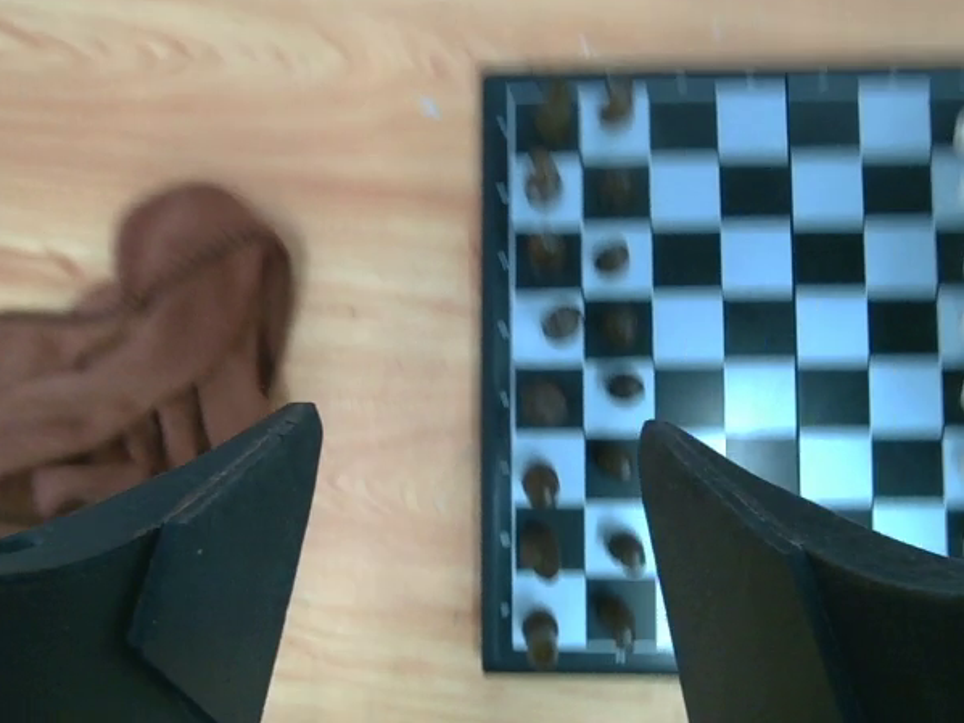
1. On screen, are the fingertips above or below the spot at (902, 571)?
above
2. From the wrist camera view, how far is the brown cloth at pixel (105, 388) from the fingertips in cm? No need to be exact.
22 cm
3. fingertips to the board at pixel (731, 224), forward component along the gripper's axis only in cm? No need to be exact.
16 cm
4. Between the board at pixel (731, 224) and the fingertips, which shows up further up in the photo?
the board at pixel (731, 224)
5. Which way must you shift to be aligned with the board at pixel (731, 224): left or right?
right
